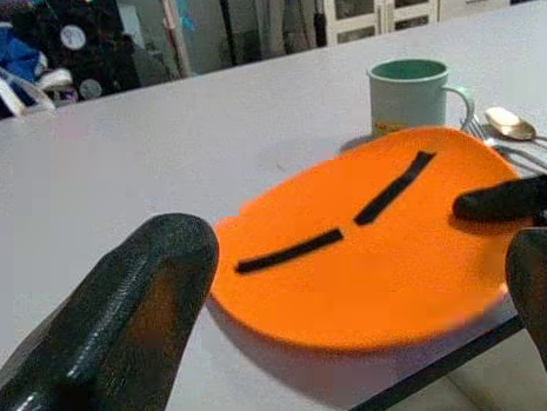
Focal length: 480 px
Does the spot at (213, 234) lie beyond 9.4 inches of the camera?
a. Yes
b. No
b. No
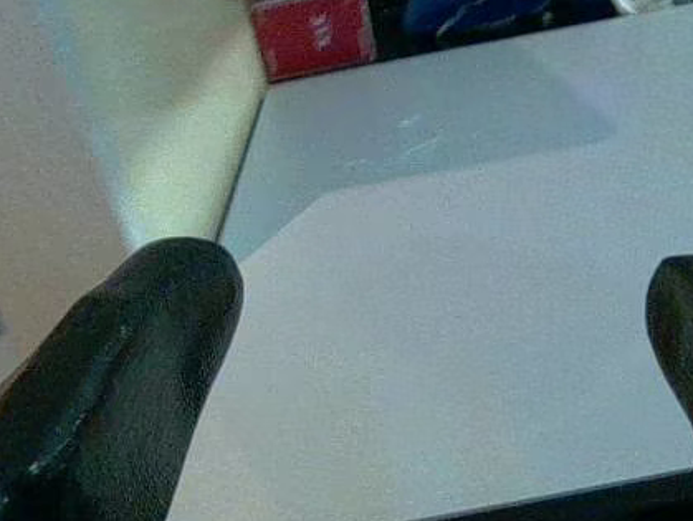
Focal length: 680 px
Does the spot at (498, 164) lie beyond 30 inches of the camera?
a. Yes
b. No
b. No
